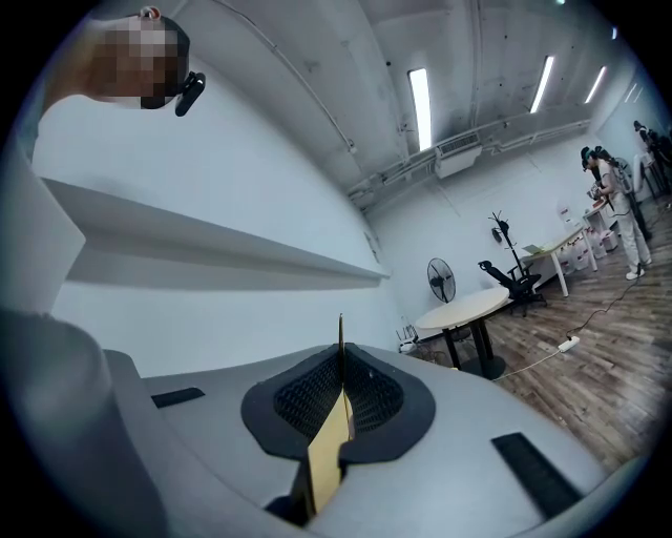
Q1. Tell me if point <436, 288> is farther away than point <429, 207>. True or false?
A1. false

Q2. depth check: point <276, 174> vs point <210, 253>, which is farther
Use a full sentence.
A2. Between point <276, 174> and point <210, 253>, the object deeper in the scene is point <276, 174>.

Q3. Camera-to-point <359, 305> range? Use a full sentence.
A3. The distance from the camera to point <359, 305> comes out to 1533 millimeters.

